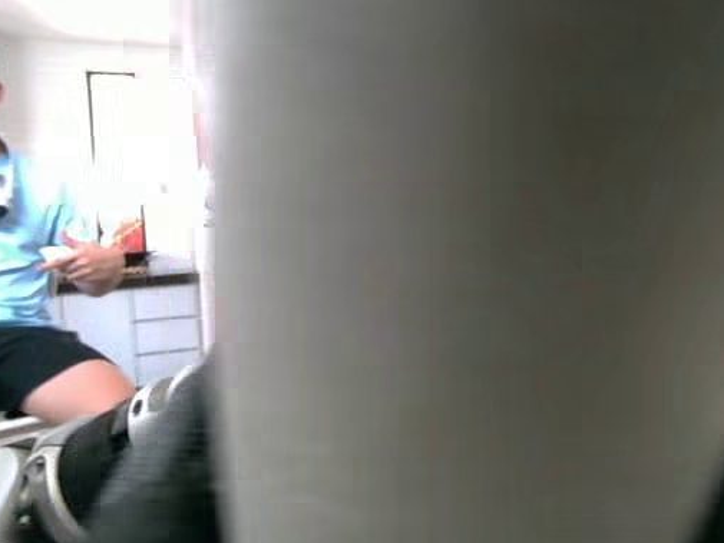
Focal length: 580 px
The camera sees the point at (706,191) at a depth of 4.6 centimetres.
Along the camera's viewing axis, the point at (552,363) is 5.1 centimetres out.
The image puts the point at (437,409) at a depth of 5.4 centimetres.
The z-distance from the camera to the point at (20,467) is 30.0 centimetres.
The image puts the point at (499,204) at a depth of 4.7 centimetres.
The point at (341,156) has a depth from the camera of 4.9 centimetres.
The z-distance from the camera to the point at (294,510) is 6.2 centimetres.
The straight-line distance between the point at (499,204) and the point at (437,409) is 2.0 centimetres.
